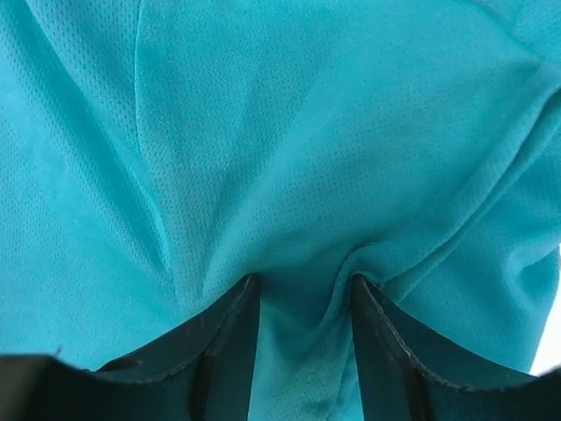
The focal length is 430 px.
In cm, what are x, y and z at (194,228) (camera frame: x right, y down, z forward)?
(-2.9, 0.6, 14.7)

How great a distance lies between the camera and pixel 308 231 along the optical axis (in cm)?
13.9

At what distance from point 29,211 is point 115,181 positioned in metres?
0.04

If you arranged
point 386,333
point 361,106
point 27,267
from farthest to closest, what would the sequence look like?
point 27,267 → point 361,106 → point 386,333

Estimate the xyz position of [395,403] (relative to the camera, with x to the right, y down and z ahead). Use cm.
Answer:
(2.1, 3.5, 7.3)

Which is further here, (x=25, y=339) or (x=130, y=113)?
(x=25, y=339)

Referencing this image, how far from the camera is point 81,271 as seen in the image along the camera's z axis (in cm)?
16.2

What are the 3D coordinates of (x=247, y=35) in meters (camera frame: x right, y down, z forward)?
(-0.010, -0.053, 0.132)

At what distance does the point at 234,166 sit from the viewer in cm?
14.2

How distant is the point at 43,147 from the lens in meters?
0.15

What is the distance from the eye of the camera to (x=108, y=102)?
13.8 centimetres

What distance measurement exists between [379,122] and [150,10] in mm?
75

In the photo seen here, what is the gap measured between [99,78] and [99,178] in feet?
0.10

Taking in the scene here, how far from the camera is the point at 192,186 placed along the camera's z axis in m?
0.14

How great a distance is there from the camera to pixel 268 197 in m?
0.14

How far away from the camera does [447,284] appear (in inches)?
5.66

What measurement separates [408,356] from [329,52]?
3.71 inches

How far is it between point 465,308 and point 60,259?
149mm

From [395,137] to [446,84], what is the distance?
0.070 feet

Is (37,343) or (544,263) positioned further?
(37,343)

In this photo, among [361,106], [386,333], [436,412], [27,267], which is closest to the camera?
[436,412]

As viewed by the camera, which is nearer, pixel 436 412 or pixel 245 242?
pixel 436 412

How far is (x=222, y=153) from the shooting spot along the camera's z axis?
14.1 cm
